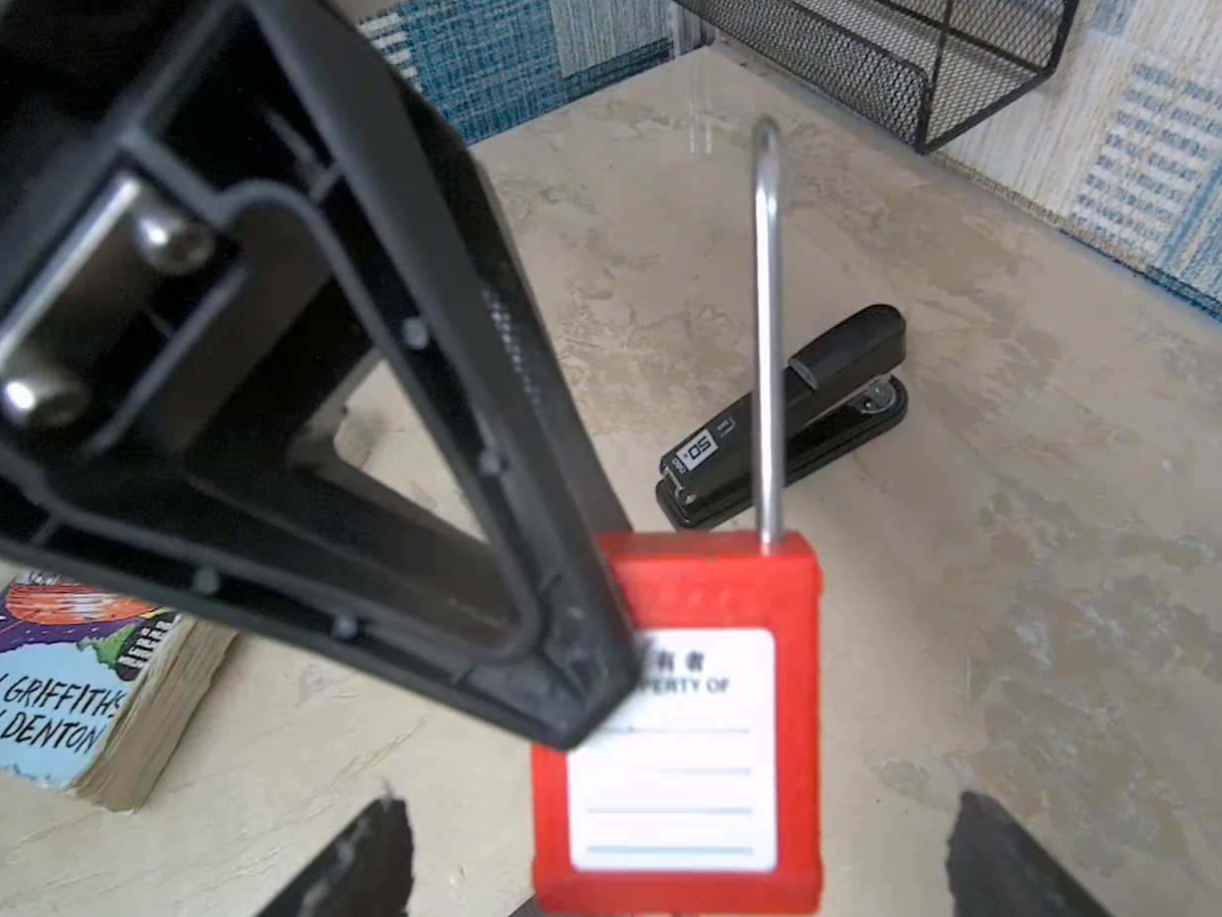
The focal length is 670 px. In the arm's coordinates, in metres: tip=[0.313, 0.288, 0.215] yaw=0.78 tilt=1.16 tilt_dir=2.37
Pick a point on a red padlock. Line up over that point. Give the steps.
Red padlock: pixel (675, 812)
Spot straight below the gripper: (673, 847)
Offset right in the picture ≈ 0.001 m
Offset up in the picture ≈ 0.001 m
Picture right, in the arm's axes = (cos(yaw), sin(yaw)) = (cos(0.78), sin(0.78)) = (0.711, 0.703)
Picture up, in the arm's axes = (-sin(yaw), cos(yaw)) = (-0.703, 0.711)
Move = offset right × picture right + offset up × picture up = 0.001 × (0.711, 0.703) + 0.001 × (-0.703, 0.711) = (0.000, 0.001) m
Goal = tip + move = (0.313, 0.288) + (0.000, 0.001) = (0.313, 0.289) m
Distance to move = √(0.000² + 0.001²) = 0.001 m
Lined up to begin with (within 0.02 m)? 0.001 < 0.02, so yes
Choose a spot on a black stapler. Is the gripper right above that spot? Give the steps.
Black stapler: pixel (861, 410)
Spot straight below the gripper: (673, 847)
Offset right in the picture ≈ 0.100 m
Offset up in the picture ≈ 0.244 m
Picture right, in the arm's axes = (cos(yaw), sin(yaw)) = (cos(0.78), sin(0.78)) = (0.711, 0.703)
Picture up, in the arm's axes = (-sin(yaw), cos(yaw)) = (-0.703, 0.711)
Move = offset right × picture right + offset up × picture up = 0.100 × (0.711, 0.703) + 0.244 × (-0.703, 0.711) = (-0.100, 0.244) m
Goal = tip + move = (0.313, 0.288) + (-0.100, 0.244) = (0.213, 0.532) m
Distance to move = √((-0.100)² + 0.244²) = 0.264 m
Lined up (within 0.02 m)? 0.264 ≥ 0.02, so no
